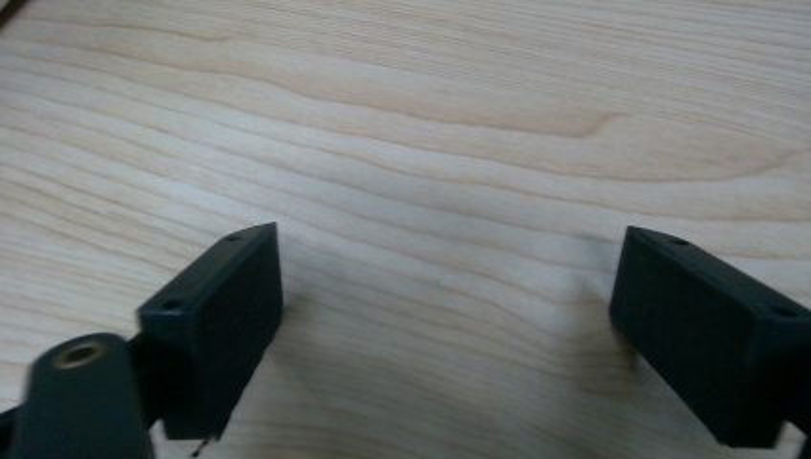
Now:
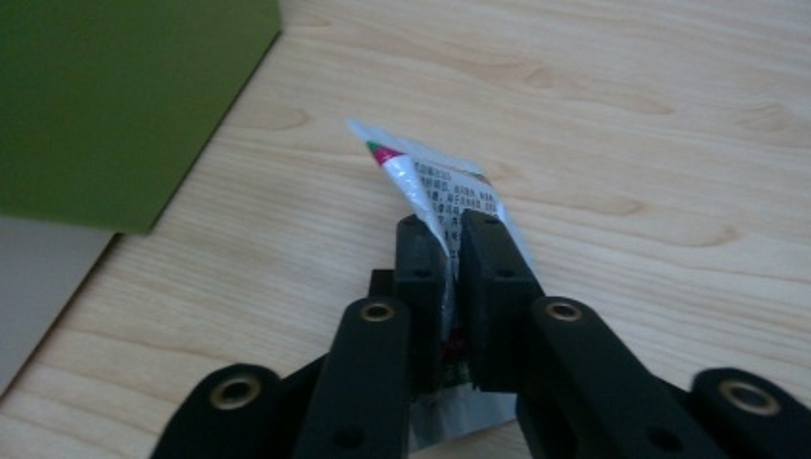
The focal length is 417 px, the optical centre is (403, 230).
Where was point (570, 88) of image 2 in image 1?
out of view
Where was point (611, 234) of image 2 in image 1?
out of view
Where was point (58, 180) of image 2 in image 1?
out of view
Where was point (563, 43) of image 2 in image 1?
out of view
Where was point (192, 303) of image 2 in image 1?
[121, 0]
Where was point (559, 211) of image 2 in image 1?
out of view
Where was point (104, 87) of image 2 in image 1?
out of view
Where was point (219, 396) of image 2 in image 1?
on the gripper
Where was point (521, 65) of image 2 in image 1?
out of view
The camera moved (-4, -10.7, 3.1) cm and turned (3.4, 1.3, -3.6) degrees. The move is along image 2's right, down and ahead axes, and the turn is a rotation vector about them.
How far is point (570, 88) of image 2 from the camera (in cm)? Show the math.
Match in image 1: out of view, so can't triangulate
Depth by eye ≈ 18.5 cm
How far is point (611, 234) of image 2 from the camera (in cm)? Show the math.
Match in image 1: out of view, so can't triangulate
Depth by eye ≈ 14.7 cm
